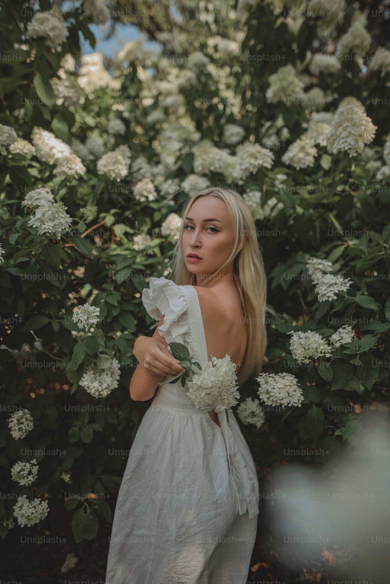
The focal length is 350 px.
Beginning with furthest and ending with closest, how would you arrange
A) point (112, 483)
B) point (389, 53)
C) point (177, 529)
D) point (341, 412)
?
point (389, 53) > point (112, 483) > point (341, 412) > point (177, 529)

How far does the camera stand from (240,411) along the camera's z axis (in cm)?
217

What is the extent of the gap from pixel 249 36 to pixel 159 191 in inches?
53.4

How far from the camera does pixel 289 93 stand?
2568 mm

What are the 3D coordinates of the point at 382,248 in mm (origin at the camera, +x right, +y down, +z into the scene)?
(960, -224, 1805)

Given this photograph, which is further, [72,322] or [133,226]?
[133,226]

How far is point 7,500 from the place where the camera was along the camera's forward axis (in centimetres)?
189

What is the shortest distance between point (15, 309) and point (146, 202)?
117cm

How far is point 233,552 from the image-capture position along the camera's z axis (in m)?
1.58

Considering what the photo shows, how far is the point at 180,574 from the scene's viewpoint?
1.37m

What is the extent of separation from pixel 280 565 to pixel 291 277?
184 cm

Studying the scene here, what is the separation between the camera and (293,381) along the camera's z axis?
1683mm

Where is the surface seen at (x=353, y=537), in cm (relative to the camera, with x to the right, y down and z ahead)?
(94, 145, 208)

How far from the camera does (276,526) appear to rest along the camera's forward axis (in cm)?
234

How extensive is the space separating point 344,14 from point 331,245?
256 centimetres

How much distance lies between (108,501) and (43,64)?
2.93 metres

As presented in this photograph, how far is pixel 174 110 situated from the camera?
3588mm

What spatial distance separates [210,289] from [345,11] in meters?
3.47

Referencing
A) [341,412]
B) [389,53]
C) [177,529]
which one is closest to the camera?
[177,529]

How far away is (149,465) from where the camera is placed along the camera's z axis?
1534 mm

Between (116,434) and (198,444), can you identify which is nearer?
(198,444)

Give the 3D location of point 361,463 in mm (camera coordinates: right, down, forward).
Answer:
(884, 911, 1876)
